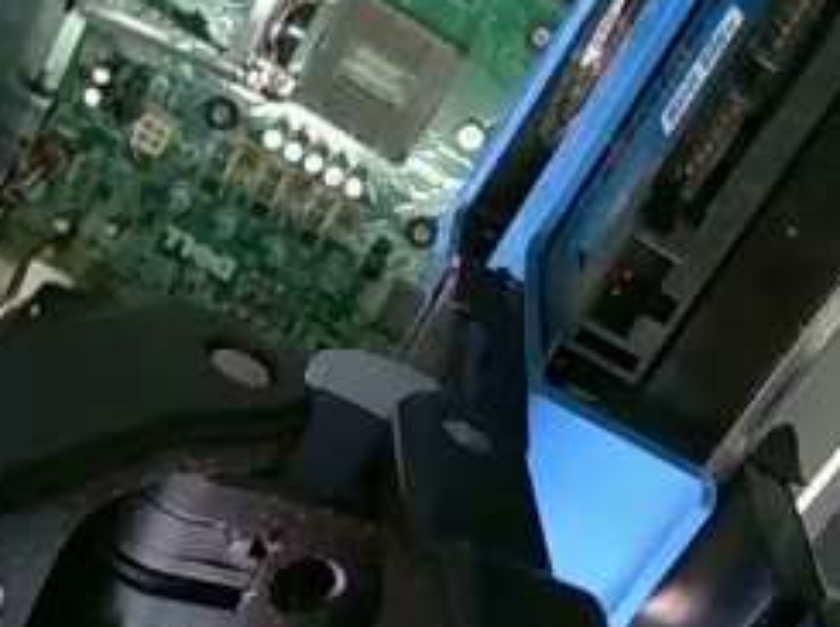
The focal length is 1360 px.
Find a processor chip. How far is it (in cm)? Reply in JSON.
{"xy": [375, 70], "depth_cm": 42.6}
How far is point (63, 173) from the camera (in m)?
0.45
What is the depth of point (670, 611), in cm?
14.3
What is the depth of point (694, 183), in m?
0.14
